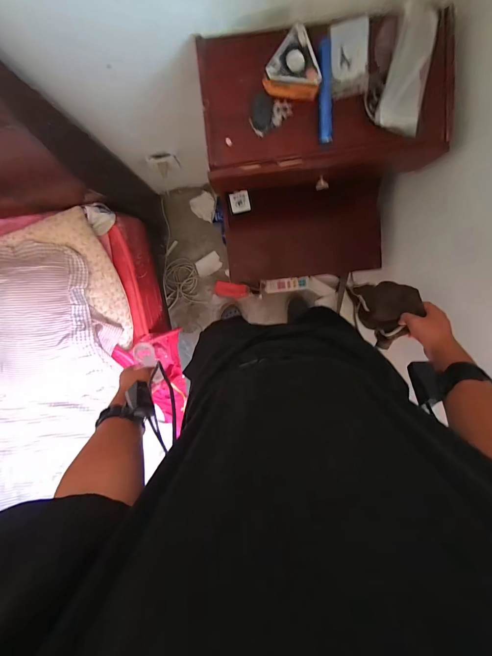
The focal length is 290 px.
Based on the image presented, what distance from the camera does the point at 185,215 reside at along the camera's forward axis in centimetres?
116.6

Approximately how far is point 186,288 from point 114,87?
65.6 centimetres

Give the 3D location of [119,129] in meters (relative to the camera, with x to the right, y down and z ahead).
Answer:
(-0.340, -0.533, 0.776)

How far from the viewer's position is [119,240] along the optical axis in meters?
0.804

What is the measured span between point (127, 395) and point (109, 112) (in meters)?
0.737

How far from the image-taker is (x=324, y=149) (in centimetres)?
50.4

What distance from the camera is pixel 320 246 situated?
817 mm

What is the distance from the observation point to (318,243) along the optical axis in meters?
0.813

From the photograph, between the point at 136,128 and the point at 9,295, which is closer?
the point at 9,295

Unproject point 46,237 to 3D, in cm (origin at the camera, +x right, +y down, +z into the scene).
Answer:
(-52.1, -23.8, 75.8)

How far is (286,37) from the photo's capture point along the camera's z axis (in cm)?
44.6

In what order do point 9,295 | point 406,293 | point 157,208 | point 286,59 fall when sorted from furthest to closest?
point 157,208 → point 9,295 → point 406,293 → point 286,59

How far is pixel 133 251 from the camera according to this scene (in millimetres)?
837

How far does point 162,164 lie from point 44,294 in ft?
1.643

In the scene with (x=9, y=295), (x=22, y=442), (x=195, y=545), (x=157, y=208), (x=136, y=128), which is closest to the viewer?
(x=195, y=545)

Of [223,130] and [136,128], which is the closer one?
[223,130]

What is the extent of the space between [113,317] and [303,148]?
24.89 inches

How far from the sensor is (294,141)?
1.632 feet

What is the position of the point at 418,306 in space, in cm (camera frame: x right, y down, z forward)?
(33.1, -4.2, 55.7)

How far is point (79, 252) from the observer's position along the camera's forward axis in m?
0.762

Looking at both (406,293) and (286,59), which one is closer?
(286,59)

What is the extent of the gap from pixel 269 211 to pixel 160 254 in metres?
0.544

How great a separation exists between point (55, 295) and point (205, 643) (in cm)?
73.6
